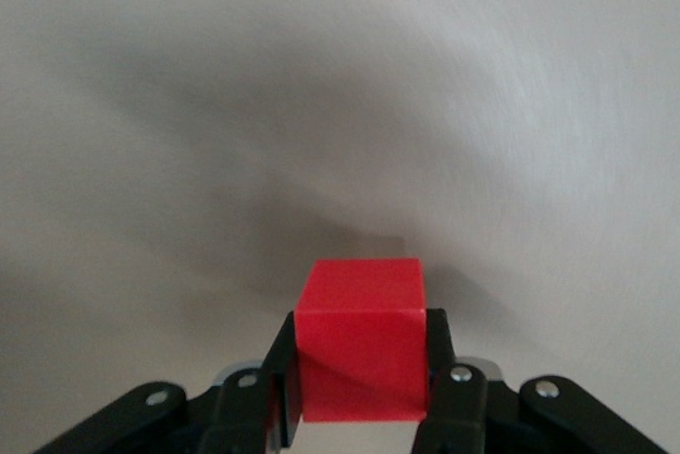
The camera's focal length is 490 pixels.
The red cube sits 12.7cm from the camera.
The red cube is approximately 3.4cm in width.
